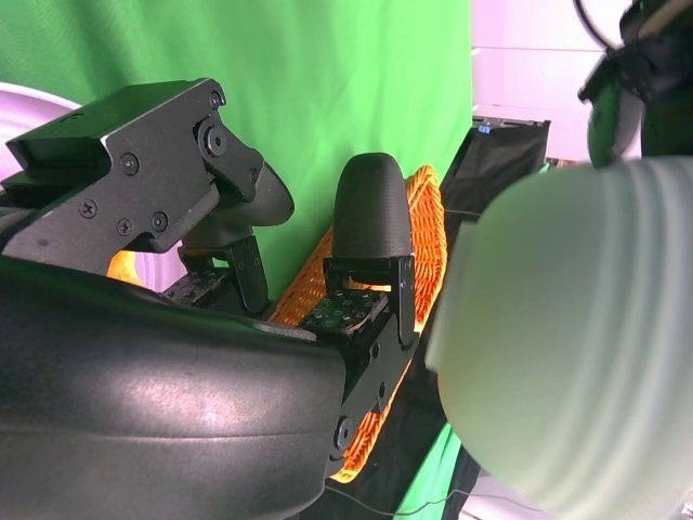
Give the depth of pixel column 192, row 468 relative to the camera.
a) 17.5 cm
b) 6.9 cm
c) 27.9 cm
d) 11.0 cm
b) 6.9 cm

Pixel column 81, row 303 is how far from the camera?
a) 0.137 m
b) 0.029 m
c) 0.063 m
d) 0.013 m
c) 0.063 m

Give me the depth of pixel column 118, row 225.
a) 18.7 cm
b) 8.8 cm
b) 8.8 cm

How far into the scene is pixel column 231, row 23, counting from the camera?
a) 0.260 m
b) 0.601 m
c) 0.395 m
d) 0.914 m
a) 0.260 m

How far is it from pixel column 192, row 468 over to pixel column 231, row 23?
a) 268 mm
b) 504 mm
a) 268 mm

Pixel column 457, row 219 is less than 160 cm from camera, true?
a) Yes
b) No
a) Yes

